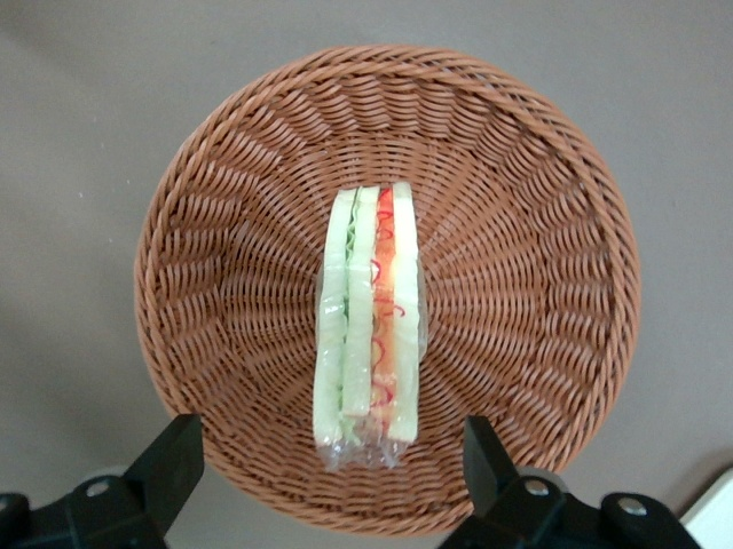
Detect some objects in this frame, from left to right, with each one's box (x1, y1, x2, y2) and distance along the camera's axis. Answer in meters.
brown wicker basket: [135, 46, 640, 535], 0.288 m
wrapped sandwich: [313, 183, 426, 469], 0.212 m

